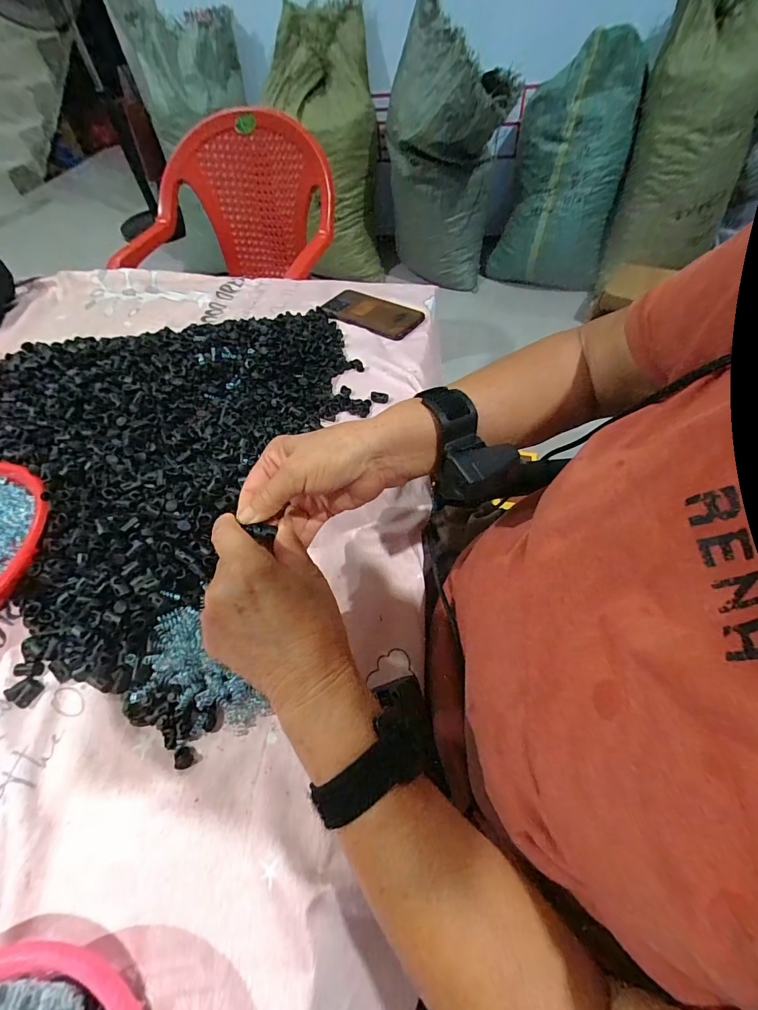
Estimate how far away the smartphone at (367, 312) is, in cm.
64.9
